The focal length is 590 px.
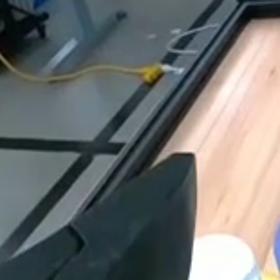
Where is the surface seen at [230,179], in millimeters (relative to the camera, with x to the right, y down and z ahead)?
(72, 31, 462)

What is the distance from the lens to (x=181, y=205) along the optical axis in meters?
0.093

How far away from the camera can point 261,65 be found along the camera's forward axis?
0.595 meters

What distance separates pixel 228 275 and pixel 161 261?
7.6 centimetres

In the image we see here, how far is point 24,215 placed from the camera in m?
2.025

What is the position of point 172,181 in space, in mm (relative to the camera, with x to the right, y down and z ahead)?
(5, 6, 95)

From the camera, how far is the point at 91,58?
2.915 m

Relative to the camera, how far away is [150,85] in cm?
250.3

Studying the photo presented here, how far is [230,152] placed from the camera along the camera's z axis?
0.491 meters

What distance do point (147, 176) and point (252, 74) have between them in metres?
0.503

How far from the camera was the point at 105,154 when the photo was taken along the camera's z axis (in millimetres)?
2183

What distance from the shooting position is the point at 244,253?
0.162 metres

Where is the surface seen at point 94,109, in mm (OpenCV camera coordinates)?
(-174, -130, 2481)

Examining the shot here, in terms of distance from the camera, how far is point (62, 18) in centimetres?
343.2
